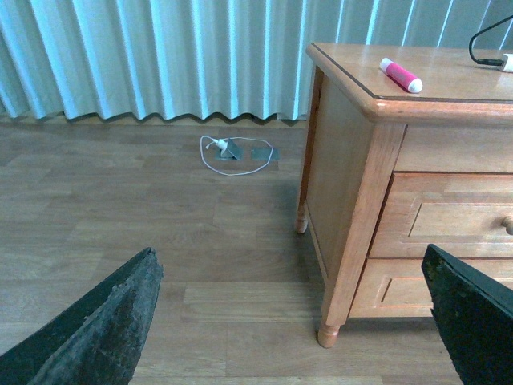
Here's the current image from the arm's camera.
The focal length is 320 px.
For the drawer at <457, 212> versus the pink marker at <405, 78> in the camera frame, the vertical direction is down.
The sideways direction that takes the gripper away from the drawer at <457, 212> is left.
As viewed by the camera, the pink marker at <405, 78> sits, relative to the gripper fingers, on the right.
